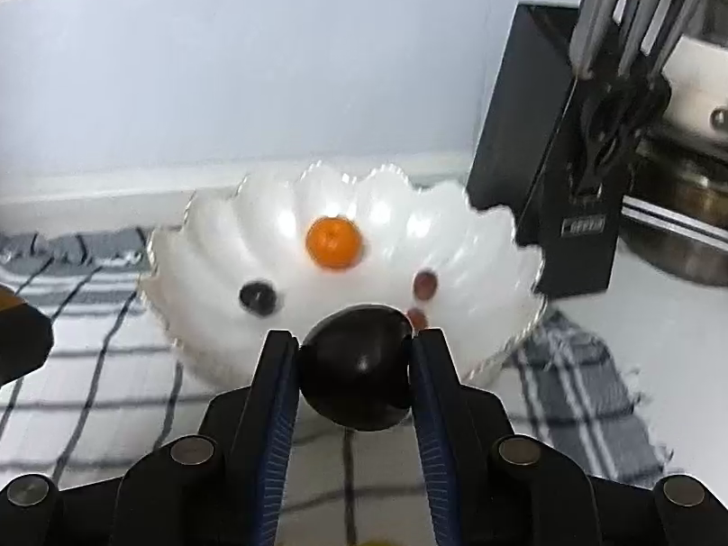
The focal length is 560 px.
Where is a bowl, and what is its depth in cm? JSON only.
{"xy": [346, 288], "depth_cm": 44.8}
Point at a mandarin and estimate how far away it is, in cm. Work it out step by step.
Location: (333, 241)
Edges: (304, 244), (365, 244)
Size in the image = 365 - 304 = 61 px
Real size ≈ 5.0 cm
Depth = focal length * real size / size in the image = 560 * 5.0 / 61 = 45.9 cm
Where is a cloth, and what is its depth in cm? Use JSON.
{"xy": [94, 386], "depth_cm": 34.3}
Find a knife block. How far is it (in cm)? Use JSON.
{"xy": [561, 150], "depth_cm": 39.2}
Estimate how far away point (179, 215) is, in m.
0.532
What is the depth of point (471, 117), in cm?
57.0
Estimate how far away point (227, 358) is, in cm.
36.1
